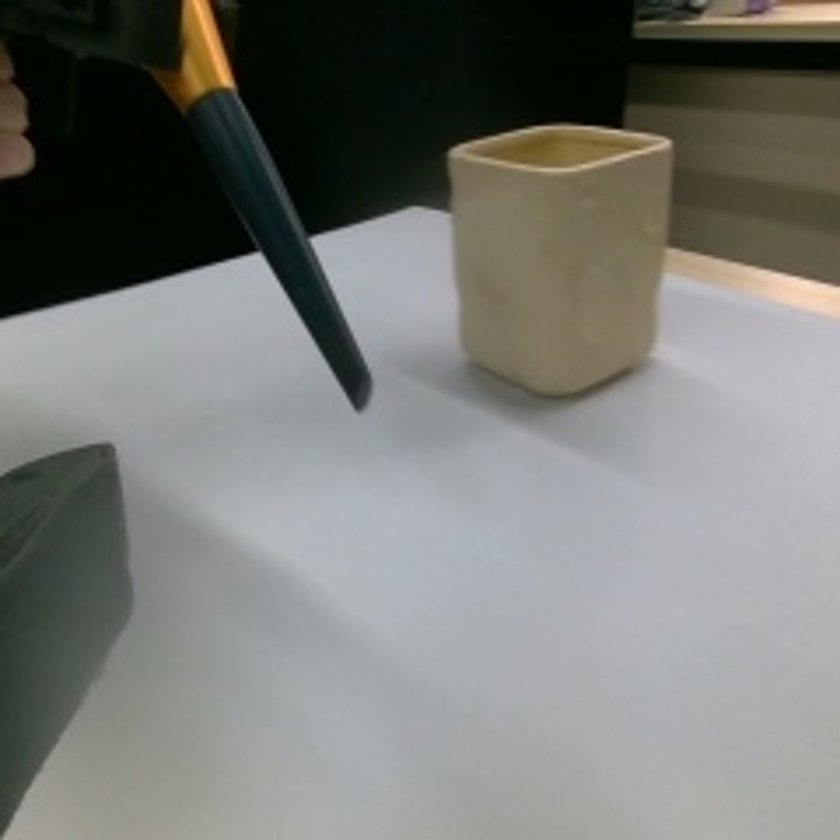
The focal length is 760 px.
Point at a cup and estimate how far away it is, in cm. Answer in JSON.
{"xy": [558, 183], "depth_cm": 30.4}
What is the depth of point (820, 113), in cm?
134.3
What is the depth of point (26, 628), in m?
0.061
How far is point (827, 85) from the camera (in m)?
1.317
